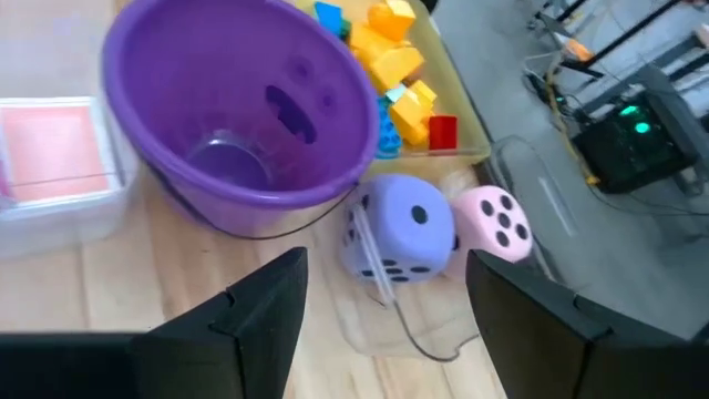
Forward gap along the gripper's pointing direction between gripper tips and the cup near (245, 111)? (in centimeters) Format: JSON
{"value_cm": 24.2}
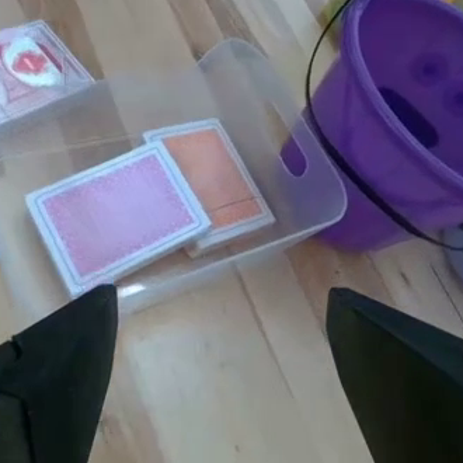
Forward gap along the gripper's pointing direction between gripper tips and the card tray near (62, 143)? (in centimeters) Format: JSON
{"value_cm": 21.7}
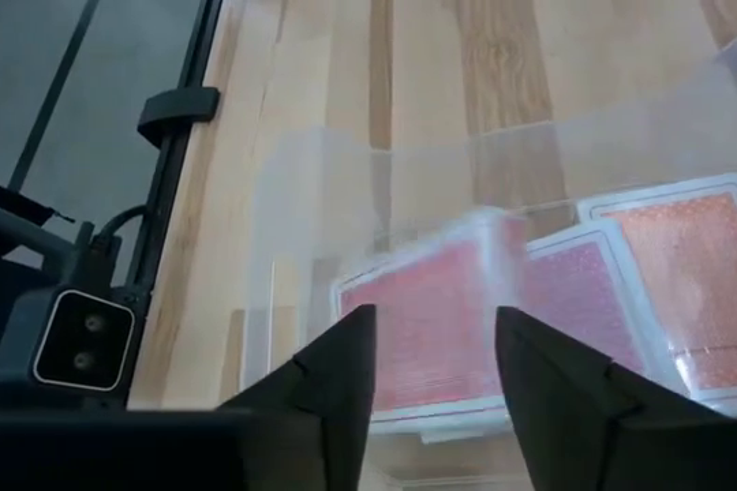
Forward gap along the gripper's pointing direction between gripper tips and the loose pack near (429, 321)? (in centimeters) Format: JSON
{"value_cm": 4.7}
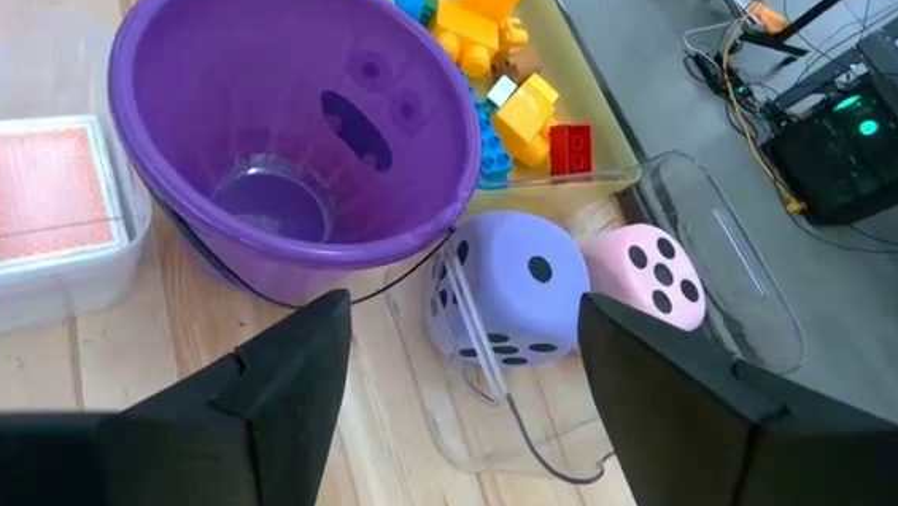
Forward gap along the gripper's pointing direction between gripper tips and the purple cup? (in centimeters) Format: JSON
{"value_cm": 24.9}
